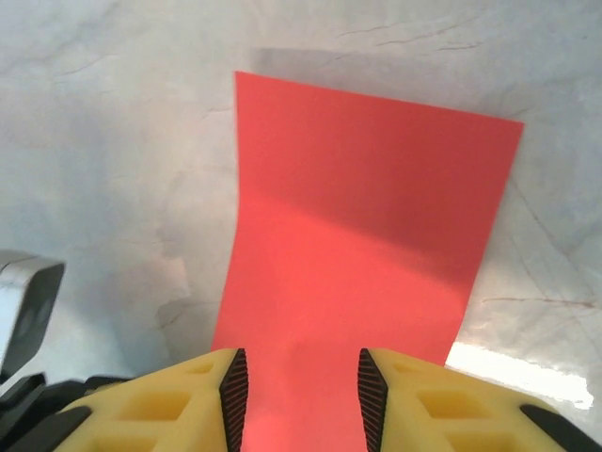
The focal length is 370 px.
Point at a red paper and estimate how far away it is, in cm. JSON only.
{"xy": [371, 195], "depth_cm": 12.7}
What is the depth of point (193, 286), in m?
0.18
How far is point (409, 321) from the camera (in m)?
0.13
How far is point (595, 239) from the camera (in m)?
0.10
